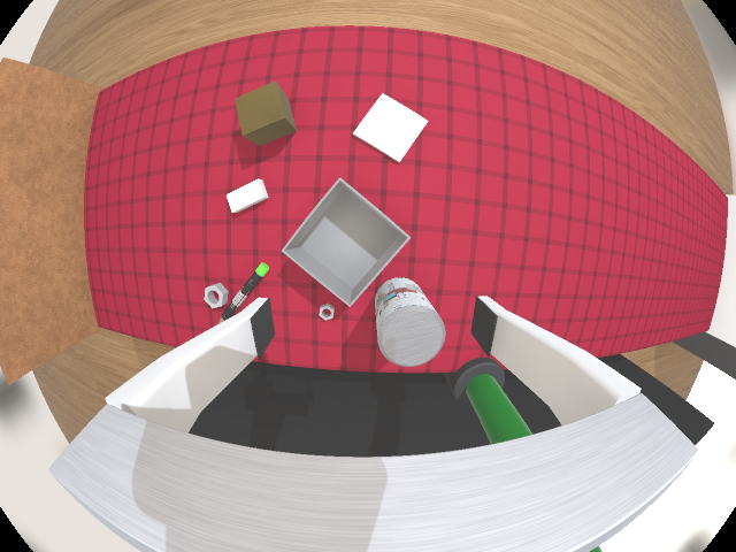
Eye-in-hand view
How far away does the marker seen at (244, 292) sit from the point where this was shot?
approximately 34.9 cm
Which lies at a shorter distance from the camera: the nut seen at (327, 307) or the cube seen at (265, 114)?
the cube
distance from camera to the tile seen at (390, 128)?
approximately 31.0 cm
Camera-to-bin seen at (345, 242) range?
approximately 34.6 cm
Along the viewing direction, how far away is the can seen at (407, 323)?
approximately 24.4 cm
